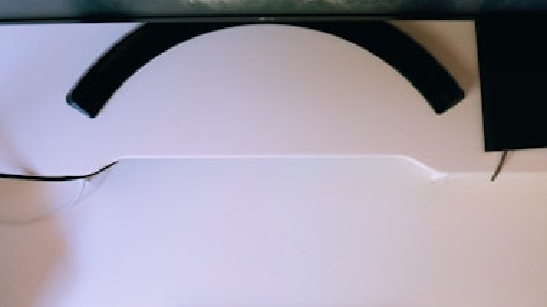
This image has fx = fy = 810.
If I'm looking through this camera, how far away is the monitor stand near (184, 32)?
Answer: Roughly 89.7 cm.
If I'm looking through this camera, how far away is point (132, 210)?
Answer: Roughly 100.5 cm.
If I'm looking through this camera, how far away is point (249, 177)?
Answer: Roughly 100.9 cm.
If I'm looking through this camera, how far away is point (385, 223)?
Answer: Roughly 101.1 cm.
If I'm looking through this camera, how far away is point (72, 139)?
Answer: Roughly 91.6 cm.
